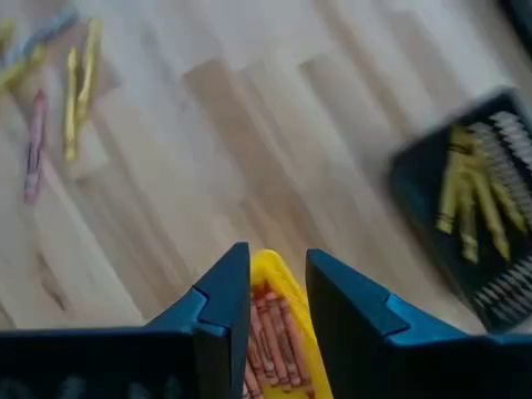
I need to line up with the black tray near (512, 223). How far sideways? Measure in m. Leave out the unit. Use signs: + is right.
0.214

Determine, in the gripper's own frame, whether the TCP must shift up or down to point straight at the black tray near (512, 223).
down

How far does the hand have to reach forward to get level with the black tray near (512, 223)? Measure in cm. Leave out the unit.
18.7

